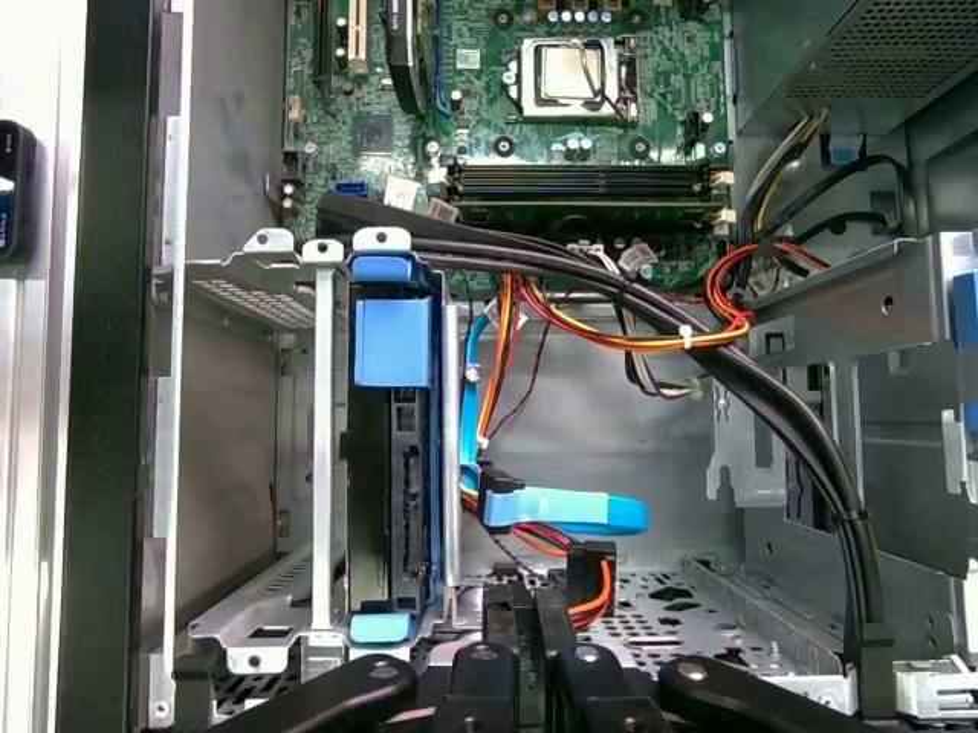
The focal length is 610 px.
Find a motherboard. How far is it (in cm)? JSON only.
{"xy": [561, 121], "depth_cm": 32.9}
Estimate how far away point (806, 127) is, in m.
0.32
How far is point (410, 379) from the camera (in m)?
0.18
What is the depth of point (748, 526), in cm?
31.4
